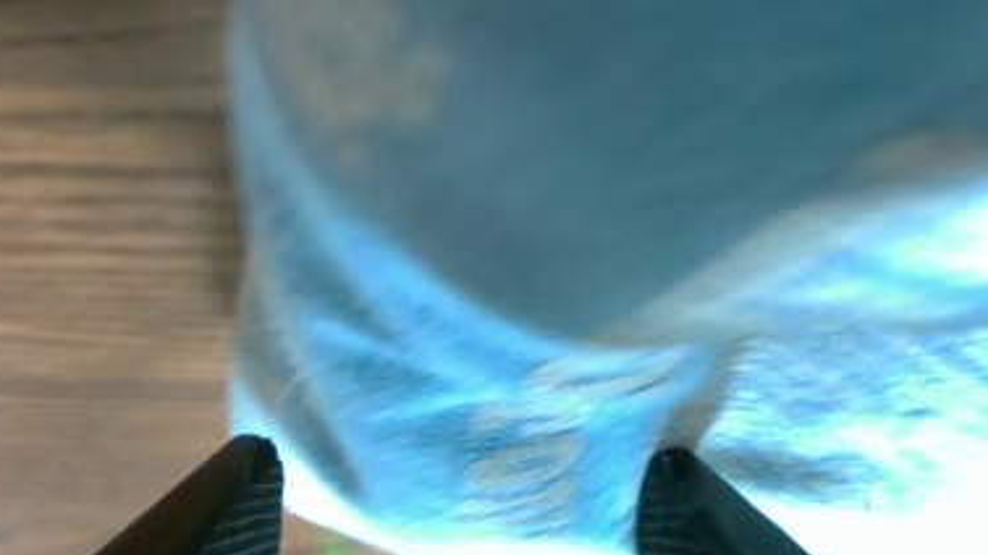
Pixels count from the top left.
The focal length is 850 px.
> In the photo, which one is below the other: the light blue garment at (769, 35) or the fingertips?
In the photo, the fingertips are below the light blue garment at (769, 35).
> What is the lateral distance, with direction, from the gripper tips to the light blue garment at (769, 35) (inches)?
1.1 in right to line up with the light blue garment at (769, 35).
